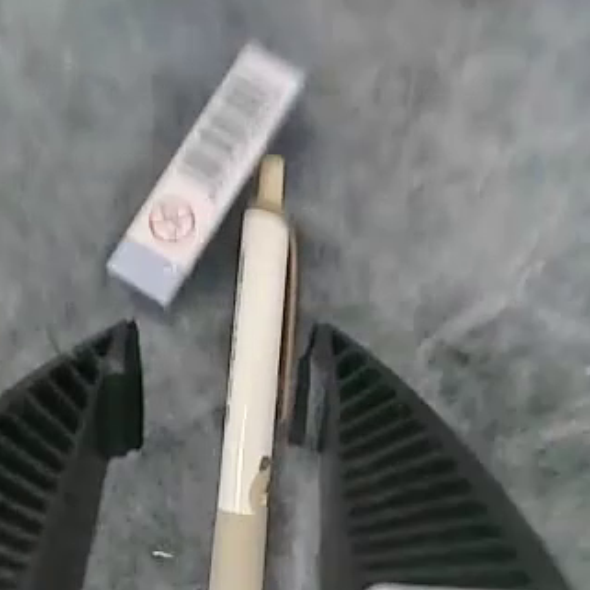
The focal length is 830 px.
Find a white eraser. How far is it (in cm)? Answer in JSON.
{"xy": [206, 175], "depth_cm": 18.0}
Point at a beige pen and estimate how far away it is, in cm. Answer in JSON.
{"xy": [249, 361], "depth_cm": 17.2}
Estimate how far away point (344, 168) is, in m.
0.20
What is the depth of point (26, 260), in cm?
19.4
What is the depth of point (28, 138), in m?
0.20
